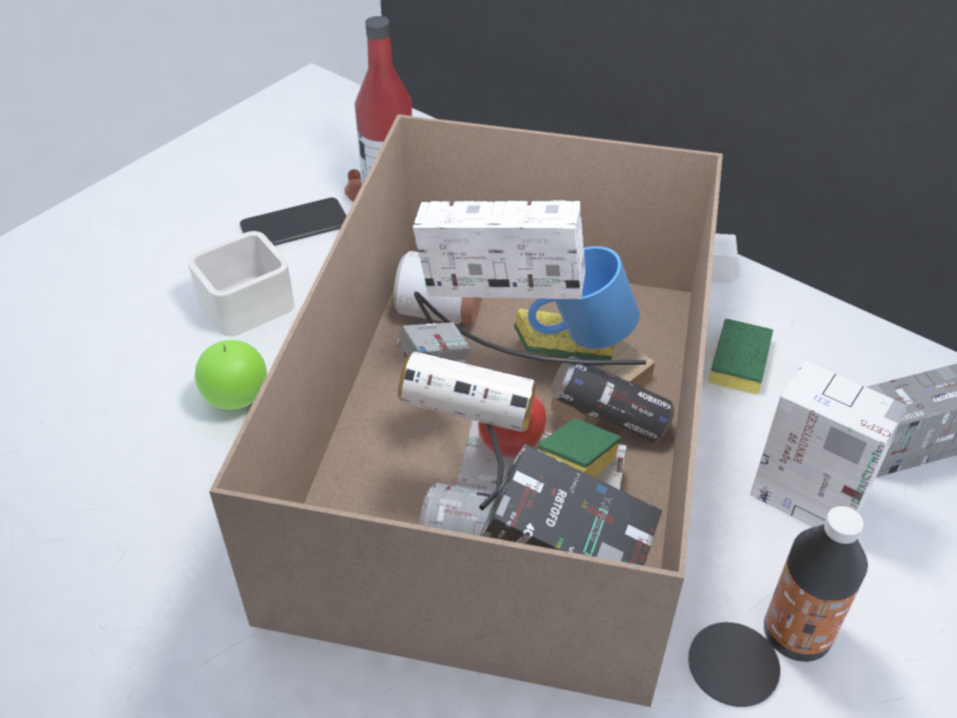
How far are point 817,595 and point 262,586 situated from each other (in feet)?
1.669

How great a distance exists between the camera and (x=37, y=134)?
2.948m

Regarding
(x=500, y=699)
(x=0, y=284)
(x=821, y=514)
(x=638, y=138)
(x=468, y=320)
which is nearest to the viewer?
(x=500, y=699)

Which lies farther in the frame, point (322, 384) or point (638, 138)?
point (638, 138)

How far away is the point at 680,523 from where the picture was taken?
2.916 ft

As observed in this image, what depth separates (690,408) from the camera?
1.000 meters

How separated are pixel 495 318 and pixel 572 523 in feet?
1.655

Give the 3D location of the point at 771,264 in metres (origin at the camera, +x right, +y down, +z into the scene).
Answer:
(0.472, -0.152, 1.663)

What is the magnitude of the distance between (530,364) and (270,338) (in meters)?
0.335

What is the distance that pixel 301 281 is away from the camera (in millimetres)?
1396

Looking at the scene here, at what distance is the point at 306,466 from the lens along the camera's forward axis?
1120 mm

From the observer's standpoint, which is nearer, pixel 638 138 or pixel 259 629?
pixel 259 629

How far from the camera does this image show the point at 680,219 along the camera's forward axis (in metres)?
1.299

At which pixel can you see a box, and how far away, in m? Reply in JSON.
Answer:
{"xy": [501, 248], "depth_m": 1.100}

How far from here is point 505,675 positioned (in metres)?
0.987

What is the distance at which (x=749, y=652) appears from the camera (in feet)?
3.299

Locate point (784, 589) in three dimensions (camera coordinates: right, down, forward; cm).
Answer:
(28.5, 21.5, 96.2)

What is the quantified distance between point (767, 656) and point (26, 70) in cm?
300.9
